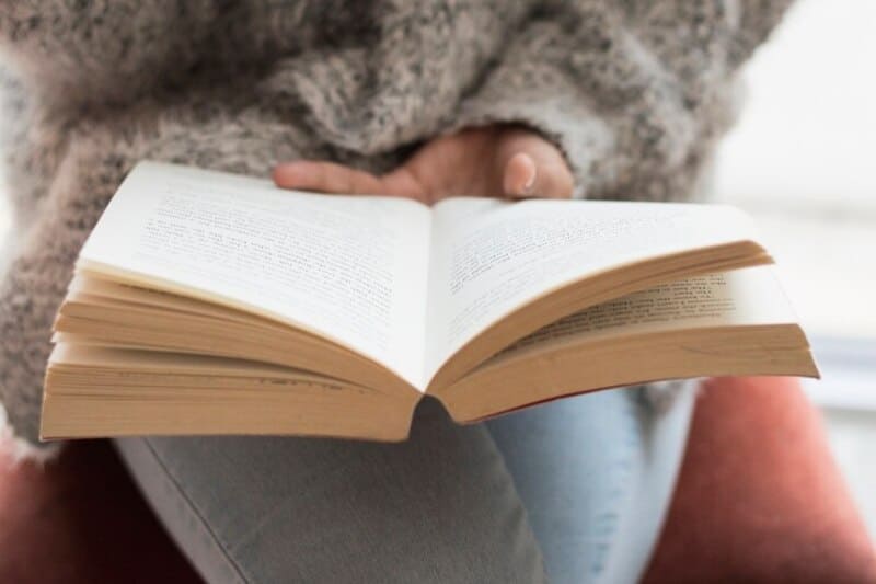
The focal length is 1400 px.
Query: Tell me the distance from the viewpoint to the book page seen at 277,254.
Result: 44.1 cm.
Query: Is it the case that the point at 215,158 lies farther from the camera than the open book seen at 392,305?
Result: Yes.
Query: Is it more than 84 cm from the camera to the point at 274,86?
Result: No.
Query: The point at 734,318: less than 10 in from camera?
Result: No.
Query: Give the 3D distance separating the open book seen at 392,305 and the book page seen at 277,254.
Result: 4.0 cm.
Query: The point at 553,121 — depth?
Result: 53.5 cm.
